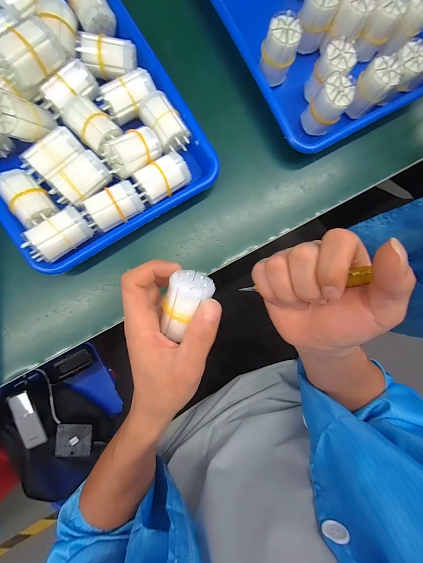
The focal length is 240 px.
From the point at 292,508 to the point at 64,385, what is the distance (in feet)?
1.86

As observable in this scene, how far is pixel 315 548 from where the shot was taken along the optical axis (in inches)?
7.75

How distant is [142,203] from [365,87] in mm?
299

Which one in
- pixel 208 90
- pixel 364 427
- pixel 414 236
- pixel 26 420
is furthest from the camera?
pixel 26 420

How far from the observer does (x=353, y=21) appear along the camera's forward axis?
0.29 meters

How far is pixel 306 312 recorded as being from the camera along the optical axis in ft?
0.68

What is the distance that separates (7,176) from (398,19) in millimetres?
483

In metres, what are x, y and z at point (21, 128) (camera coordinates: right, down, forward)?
(-0.191, -0.154, 0.245)

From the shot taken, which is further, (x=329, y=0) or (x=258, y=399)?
(x=258, y=399)

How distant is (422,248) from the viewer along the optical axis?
1.571 ft

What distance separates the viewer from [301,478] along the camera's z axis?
0.873 feet

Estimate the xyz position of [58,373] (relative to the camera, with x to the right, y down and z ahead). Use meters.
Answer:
(-0.379, 0.227, 0.604)

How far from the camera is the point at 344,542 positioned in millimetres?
193

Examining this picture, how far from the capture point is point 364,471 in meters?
0.21

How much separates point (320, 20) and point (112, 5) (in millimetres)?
248

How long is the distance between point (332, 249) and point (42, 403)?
2.293 ft

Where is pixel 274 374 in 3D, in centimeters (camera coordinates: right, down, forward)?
(10.7, 15.7, 41.2)

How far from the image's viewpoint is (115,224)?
27.8cm

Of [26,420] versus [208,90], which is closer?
[208,90]

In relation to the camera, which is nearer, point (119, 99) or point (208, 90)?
point (119, 99)

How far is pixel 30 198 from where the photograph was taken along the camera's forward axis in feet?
0.85

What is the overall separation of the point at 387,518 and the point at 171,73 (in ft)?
1.65

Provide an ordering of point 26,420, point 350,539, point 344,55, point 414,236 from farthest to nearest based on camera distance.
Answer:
point 26,420
point 414,236
point 344,55
point 350,539
